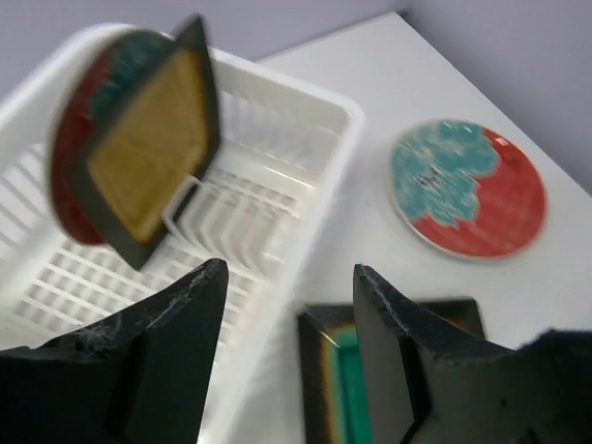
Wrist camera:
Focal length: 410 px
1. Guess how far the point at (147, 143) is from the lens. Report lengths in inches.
about 14.2 in
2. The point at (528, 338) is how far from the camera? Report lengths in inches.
about 18.1 in
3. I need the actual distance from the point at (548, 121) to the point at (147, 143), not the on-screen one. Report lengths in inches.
about 23.0 in
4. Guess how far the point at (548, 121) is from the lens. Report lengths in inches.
about 24.2 in
